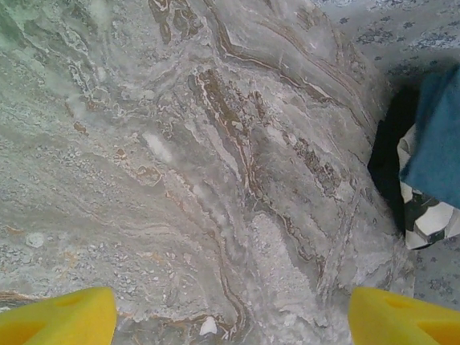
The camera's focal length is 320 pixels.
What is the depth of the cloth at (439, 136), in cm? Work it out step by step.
Real size ≈ 20.2 cm
Edge pixels: (439, 75), (439, 200)
Size in the image = 200 - 75 = 125 px
Distance from the camera = focal length · real size / size in the image = 320 · 20.2 / 125 = 51.7 cm
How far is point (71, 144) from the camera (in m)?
0.22
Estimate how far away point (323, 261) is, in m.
0.44
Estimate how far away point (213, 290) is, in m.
0.31
